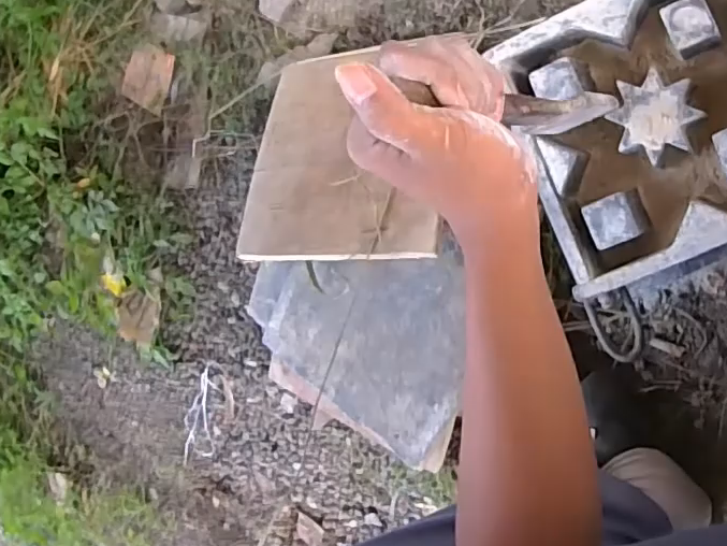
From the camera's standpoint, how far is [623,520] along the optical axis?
52.1cm

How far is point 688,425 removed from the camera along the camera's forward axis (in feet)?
2.021

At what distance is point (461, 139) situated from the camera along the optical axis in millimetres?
284

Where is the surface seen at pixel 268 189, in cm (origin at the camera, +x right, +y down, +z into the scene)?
(-10.8, -8.8, 72.9)

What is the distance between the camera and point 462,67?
1.000 ft

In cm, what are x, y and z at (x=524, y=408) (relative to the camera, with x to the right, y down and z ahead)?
(8.4, 7.4, 34.6)

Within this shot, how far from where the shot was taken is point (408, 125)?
0.271 meters

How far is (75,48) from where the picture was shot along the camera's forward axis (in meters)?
0.922

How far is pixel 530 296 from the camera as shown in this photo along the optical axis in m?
0.338

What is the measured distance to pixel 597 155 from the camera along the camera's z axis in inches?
21.55

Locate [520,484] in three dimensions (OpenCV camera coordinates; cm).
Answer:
(8.0, 11.7, 34.5)

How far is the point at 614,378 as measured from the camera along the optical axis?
64.1 centimetres
